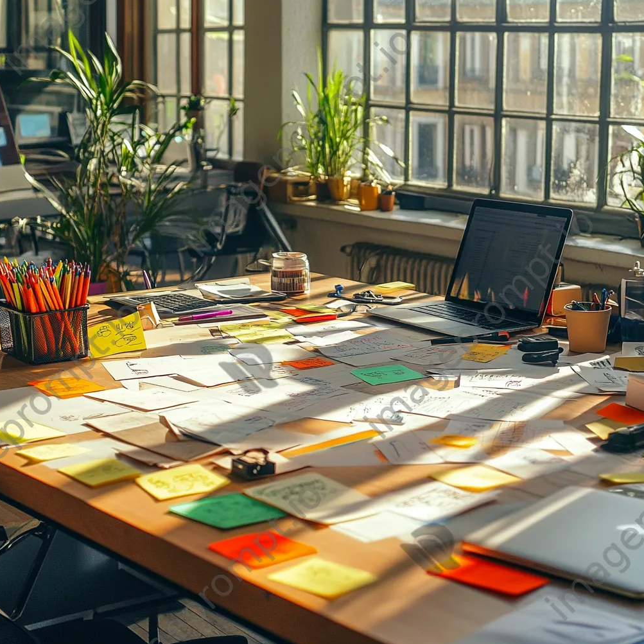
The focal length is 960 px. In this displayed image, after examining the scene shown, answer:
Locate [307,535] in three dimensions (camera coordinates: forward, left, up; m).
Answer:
(1.21, 0.02, -0.27)

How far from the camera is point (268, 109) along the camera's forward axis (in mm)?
5111

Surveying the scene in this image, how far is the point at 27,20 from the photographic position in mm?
5953

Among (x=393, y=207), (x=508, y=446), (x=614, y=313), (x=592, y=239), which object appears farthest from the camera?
(x=393, y=207)

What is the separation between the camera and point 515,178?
4.31m

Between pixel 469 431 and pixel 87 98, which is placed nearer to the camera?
pixel 469 431

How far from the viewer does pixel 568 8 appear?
13.0ft

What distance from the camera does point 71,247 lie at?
14.2ft

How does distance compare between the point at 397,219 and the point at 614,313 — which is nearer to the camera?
the point at 614,313

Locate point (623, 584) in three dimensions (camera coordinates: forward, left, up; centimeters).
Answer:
(105, -33, -29)

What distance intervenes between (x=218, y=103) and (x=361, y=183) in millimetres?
1426

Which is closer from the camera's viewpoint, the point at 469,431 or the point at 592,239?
the point at 469,431

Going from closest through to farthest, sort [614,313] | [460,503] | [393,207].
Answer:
[460,503]
[614,313]
[393,207]

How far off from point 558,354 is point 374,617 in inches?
47.4

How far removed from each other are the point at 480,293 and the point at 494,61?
2.05 m

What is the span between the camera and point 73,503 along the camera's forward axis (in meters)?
1.34

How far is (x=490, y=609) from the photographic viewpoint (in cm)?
102

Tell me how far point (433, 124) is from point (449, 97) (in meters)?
0.18

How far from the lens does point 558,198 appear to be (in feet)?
13.6

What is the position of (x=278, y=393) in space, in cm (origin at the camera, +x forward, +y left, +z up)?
(181, 8, -13)

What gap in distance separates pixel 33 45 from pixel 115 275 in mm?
2450

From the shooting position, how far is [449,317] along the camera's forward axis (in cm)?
251

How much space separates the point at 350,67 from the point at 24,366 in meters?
3.38
